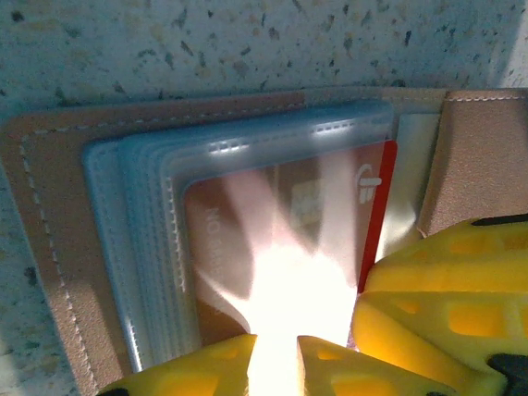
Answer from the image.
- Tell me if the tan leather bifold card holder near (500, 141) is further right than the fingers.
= Yep.
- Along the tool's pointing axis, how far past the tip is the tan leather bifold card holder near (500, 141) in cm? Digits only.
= 6.5
